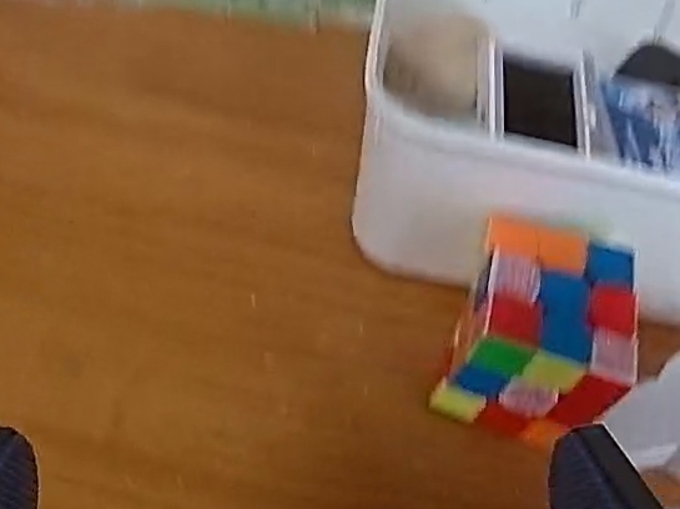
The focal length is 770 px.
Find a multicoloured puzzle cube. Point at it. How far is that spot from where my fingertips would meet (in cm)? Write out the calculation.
Where the fingertips would meet: pixel (283, 431), depth ~ 13.1 cm
Multicoloured puzzle cube: pixel (543, 357), depth ~ 22.3 cm
Forward = object depth - fingertip depth = 22.3 - 13.1 = 9.2 cm
Right of the fingertips ~ 7.9 cm
Down from the fingertips ~ 0.4 cm
Total distance = sqrt(forward**2 + right**2 + down**2) = sqrt(9.2**2 + 7.9**2 + 0.4**2) = 12.1 cm
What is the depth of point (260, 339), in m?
0.28
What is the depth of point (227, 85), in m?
0.37
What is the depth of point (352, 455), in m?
0.26
